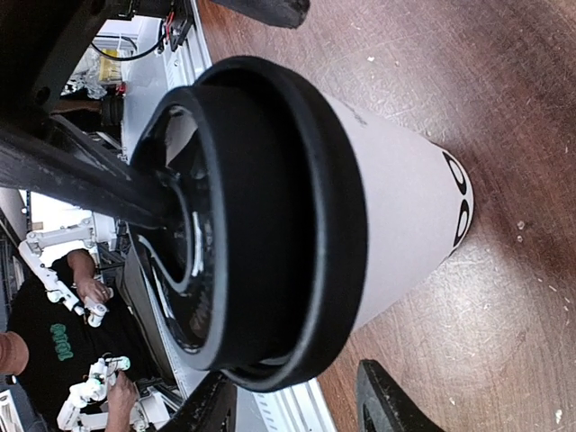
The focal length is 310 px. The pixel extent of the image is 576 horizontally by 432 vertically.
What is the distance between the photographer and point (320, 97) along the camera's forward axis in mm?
53

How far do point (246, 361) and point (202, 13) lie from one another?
40.6 centimetres

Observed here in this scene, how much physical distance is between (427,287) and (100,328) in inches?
38.57

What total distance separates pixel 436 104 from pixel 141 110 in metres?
0.60

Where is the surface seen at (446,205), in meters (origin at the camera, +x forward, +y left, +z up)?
(0.093, -0.051, 0.003)

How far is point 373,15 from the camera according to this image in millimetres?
152

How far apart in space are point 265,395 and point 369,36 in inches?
13.51

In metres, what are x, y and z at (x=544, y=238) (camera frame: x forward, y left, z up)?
(0.101, -0.110, -0.011)

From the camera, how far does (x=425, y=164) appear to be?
0.278ft

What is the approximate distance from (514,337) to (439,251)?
7.5 centimetres

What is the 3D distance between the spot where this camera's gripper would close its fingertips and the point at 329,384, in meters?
0.15

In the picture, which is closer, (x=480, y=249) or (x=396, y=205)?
(x=396, y=205)

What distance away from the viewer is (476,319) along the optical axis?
129 mm

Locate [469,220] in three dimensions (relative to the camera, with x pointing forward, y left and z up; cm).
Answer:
(12.4, -8.1, -0.3)

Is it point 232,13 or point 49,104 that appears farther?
point 232,13

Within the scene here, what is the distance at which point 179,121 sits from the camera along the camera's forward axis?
6.8 cm

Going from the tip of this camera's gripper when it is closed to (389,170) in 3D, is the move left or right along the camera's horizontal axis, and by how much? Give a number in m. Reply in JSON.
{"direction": "right", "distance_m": 0.020}

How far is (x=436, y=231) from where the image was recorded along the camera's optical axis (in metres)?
0.09

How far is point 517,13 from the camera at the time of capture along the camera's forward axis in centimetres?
9.2

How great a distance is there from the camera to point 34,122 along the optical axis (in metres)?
0.07

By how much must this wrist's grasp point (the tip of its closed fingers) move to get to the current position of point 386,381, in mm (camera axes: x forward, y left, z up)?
(-18, -25, 7)

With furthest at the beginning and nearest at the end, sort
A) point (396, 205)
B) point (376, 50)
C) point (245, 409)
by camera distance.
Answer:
point (245, 409)
point (376, 50)
point (396, 205)

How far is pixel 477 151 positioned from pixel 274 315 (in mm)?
123

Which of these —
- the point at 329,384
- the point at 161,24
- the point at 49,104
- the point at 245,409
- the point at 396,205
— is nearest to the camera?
the point at 396,205

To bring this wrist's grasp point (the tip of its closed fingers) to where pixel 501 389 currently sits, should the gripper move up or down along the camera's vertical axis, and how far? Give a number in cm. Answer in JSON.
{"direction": "down", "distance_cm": 3.7}

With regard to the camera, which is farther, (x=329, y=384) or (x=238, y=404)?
(x=238, y=404)

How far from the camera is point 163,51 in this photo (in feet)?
1.44
